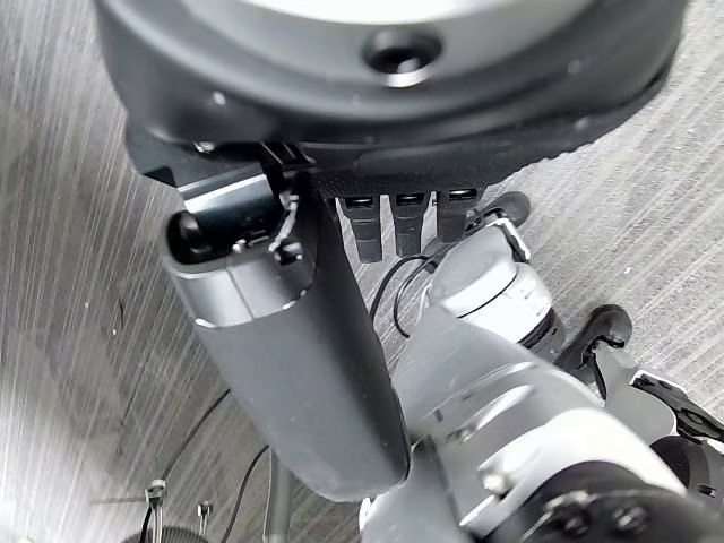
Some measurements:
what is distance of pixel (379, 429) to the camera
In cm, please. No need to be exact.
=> 9 cm
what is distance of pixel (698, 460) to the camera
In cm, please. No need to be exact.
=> 29 cm
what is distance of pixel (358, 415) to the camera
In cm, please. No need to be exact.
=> 9 cm
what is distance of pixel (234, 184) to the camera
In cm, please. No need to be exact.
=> 6 cm
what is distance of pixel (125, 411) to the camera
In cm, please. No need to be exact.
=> 107 cm
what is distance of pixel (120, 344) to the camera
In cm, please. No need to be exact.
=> 96 cm
